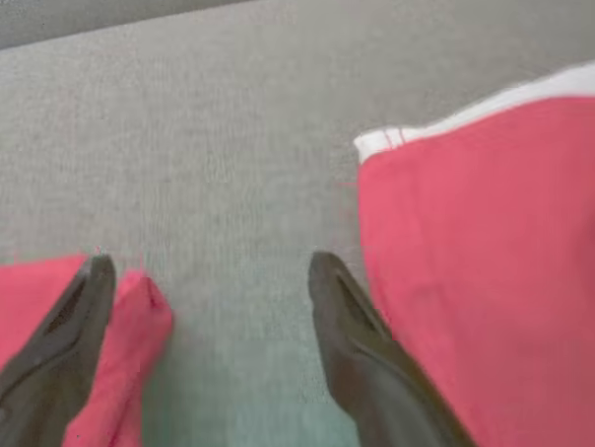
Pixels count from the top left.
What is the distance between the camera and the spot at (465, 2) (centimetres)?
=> 26.7
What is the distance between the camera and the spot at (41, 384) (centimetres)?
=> 6.8
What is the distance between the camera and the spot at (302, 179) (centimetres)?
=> 19.3
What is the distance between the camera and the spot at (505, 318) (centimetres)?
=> 12.1
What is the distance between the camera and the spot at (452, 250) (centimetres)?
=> 13.7
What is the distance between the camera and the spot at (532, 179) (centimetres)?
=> 14.3
